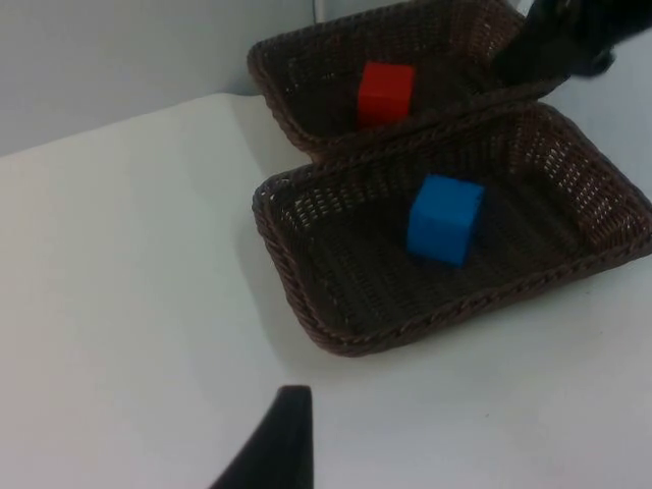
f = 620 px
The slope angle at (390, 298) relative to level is 1°.
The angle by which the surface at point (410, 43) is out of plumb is 17°.
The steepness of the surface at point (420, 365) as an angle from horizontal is 0°.
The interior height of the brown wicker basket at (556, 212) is 5 cm.
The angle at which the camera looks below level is 49°.
